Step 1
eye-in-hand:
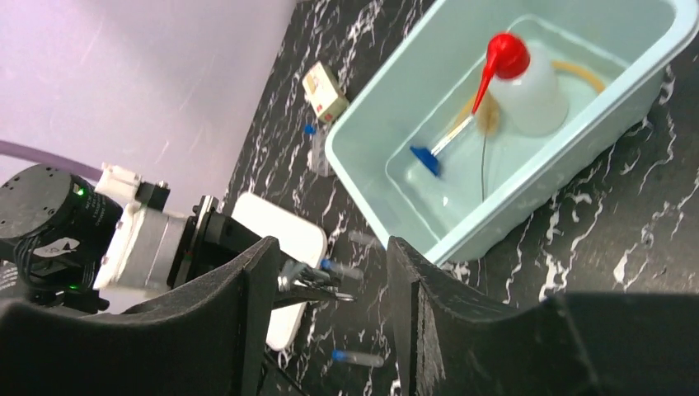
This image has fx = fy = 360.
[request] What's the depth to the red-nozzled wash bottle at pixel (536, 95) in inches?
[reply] 13.5
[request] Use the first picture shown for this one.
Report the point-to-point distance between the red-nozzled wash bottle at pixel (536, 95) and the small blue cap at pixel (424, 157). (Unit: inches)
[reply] 5.9
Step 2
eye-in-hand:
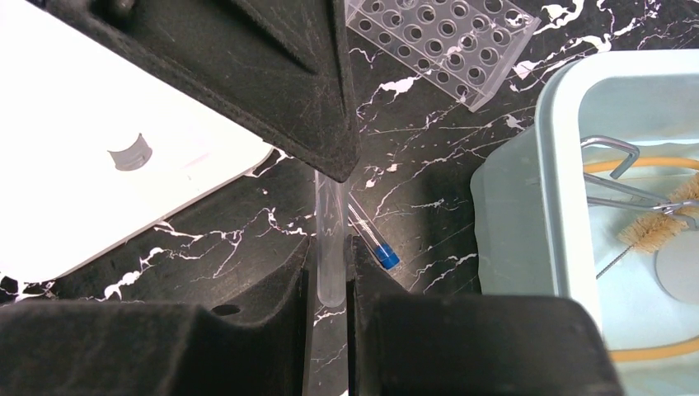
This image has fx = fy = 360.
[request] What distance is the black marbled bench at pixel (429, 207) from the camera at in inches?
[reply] 11.2
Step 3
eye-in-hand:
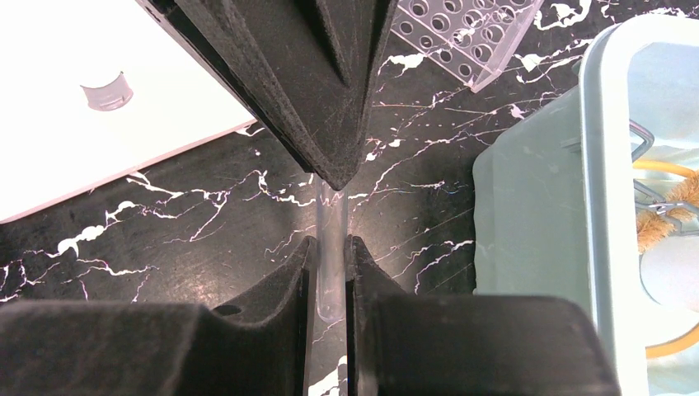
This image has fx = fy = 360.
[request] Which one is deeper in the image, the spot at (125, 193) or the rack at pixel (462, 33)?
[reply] rack at pixel (462, 33)
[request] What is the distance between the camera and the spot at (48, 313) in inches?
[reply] 1.3
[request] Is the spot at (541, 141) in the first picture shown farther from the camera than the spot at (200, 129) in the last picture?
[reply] Yep
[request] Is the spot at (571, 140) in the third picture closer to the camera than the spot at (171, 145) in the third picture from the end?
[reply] Yep
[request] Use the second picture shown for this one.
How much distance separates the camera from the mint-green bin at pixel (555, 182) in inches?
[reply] 5.6
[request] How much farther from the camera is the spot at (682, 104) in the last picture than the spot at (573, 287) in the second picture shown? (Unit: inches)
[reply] 2.4
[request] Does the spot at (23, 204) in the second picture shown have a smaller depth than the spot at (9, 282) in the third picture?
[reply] Nope
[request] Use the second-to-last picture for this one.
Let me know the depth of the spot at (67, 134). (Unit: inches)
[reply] 10.4
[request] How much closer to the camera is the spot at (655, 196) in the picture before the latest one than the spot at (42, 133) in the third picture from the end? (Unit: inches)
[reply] 14.8
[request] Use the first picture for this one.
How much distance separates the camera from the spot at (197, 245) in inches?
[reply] 9.5
